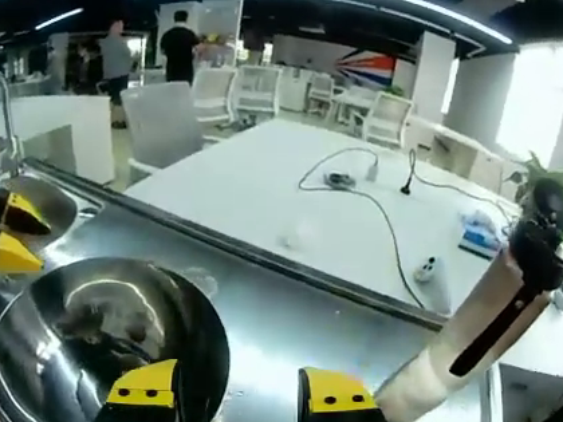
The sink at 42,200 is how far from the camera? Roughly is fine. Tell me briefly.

Maybe 45 centimetres.

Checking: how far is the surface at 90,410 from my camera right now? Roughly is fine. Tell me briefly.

Its depth is about 15 centimetres.

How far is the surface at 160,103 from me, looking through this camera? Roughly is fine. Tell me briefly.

Somewhere near 126 centimetres.

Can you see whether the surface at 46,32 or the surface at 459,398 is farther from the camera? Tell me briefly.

The surface at 46,32 is further.

